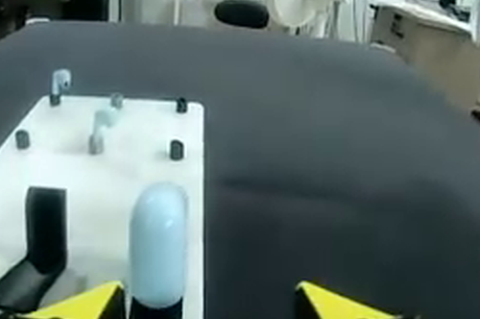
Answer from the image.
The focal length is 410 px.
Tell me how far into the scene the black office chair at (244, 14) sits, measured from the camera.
~196.0 centimetres
